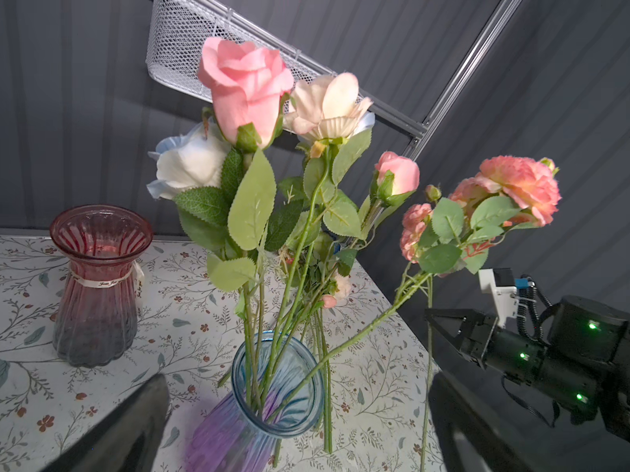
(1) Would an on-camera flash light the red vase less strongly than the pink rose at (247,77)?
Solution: yes
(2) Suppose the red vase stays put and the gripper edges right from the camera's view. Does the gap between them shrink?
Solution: no
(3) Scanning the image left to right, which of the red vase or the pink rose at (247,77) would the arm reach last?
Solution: the pink rose
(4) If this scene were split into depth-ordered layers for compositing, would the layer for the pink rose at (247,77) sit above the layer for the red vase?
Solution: yes
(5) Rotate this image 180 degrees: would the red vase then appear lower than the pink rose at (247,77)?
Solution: no
